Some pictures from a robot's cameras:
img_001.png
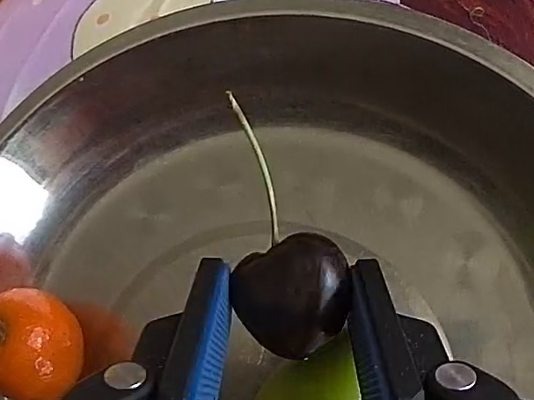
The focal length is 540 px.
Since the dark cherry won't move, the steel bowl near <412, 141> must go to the left in the image to meet it.
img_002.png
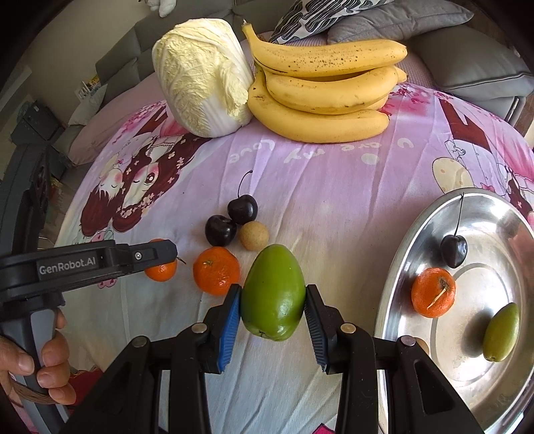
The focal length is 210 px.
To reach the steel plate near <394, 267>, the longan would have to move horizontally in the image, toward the right.
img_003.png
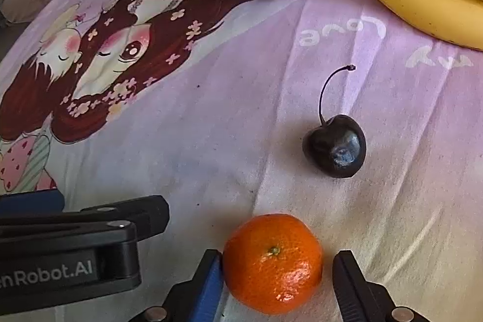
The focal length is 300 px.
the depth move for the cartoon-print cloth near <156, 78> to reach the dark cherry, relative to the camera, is closer
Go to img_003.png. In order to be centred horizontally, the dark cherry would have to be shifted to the left.
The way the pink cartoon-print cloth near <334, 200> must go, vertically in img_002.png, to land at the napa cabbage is up.
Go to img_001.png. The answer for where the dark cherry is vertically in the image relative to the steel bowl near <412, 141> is down.
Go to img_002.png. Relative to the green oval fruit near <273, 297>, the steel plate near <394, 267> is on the right in the image.
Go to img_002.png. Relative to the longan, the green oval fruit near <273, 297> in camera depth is closer.
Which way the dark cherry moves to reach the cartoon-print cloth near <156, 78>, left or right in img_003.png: left.
